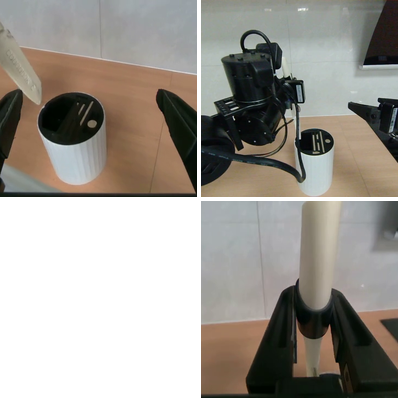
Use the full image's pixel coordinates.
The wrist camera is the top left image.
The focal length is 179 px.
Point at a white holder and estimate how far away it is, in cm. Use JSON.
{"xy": [73, 156], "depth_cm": 36.5}
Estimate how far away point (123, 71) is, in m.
0.791
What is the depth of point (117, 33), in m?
0.707
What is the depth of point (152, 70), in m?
0.757
